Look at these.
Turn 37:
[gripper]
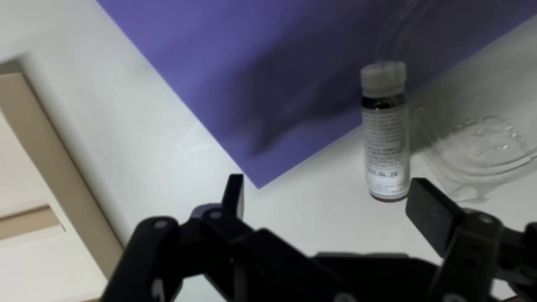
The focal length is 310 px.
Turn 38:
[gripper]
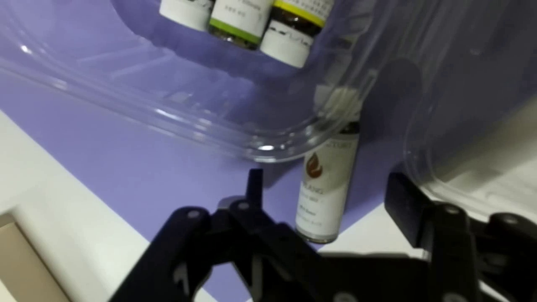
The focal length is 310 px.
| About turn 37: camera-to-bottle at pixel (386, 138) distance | 16.6 cm |
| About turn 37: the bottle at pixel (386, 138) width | 2.4 cm |
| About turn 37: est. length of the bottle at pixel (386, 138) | 8.1 cm |
